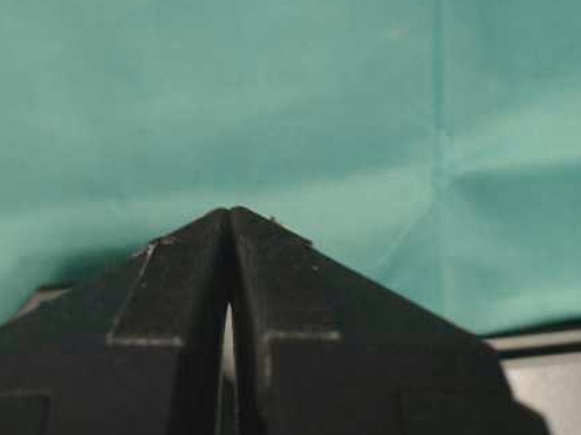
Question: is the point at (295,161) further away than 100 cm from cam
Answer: no

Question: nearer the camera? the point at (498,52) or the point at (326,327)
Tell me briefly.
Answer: Closer: the point at (326,327)

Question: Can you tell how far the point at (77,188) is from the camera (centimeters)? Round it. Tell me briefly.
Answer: I'd estimate 39 cm.

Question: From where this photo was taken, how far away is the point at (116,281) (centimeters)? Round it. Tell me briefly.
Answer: Close to 11 cm.

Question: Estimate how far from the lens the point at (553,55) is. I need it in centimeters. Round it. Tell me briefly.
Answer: Its depth is about 40 cm.

